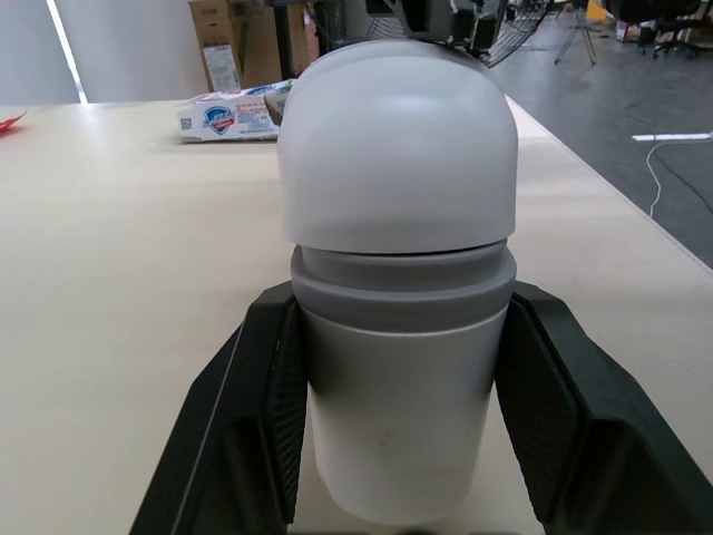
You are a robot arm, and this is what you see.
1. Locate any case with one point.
396,167
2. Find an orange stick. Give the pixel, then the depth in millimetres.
Not in the image
